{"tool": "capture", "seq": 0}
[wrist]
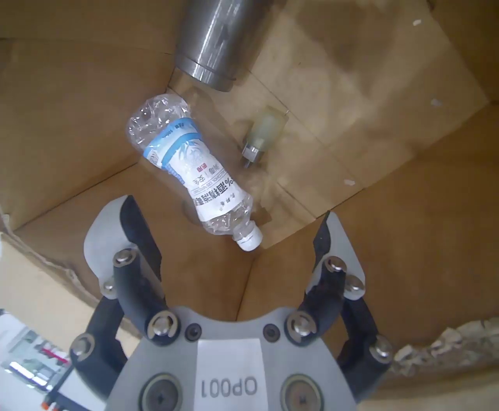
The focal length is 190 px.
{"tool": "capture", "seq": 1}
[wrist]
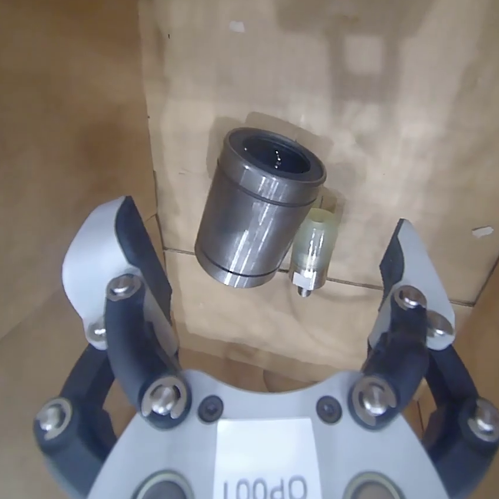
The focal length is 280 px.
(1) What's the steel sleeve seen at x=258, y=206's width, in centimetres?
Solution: 4.6
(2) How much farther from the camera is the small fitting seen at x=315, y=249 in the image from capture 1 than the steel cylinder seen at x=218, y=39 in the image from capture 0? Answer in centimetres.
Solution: 4.7
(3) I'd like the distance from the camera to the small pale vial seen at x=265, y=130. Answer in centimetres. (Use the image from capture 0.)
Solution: 17.9
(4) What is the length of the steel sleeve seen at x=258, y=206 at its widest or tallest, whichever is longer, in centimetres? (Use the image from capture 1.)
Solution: 8.2
